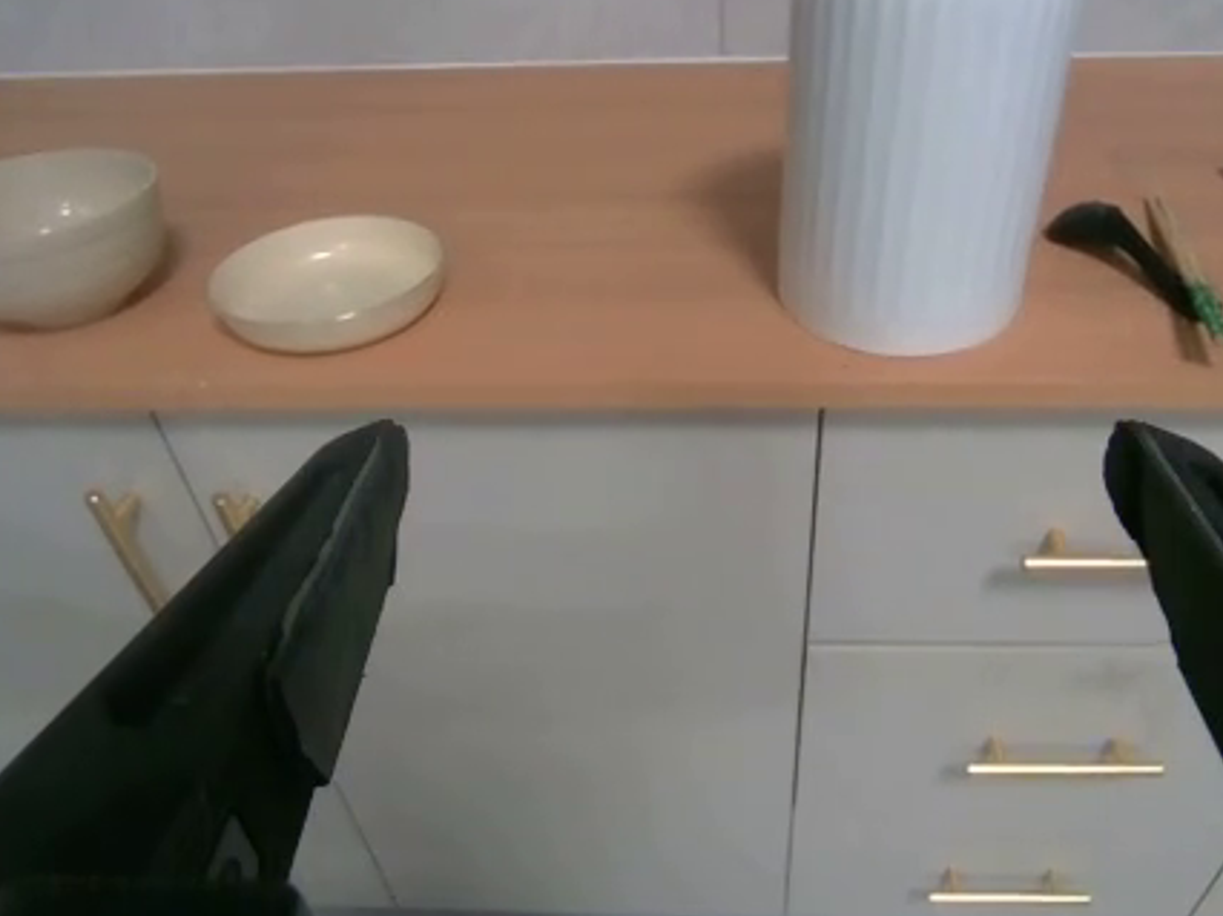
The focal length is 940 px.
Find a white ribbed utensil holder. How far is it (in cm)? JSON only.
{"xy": [931, 50], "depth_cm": 39.5}
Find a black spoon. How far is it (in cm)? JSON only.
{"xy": [1089, 228], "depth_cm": 57.5}
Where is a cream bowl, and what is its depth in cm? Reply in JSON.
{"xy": [18, 211], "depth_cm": 57.8}
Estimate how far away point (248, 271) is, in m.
0.547
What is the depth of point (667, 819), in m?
0.784
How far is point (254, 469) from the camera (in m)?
0.543
